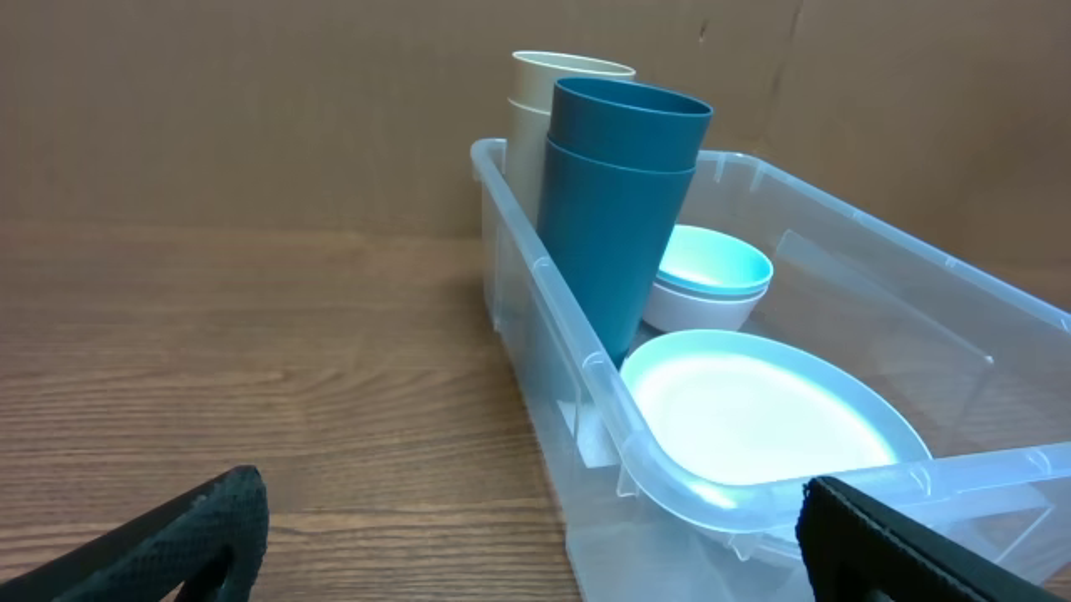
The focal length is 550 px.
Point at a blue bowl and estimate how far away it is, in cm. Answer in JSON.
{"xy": [712, 266], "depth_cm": 47.6}
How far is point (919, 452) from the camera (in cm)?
32.8
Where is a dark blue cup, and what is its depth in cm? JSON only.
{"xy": [630, 124], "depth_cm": 27.1}
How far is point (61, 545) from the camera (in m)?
0.250
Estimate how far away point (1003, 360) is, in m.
0.308
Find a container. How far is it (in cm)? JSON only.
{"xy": [946, 340], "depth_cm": 33.9}
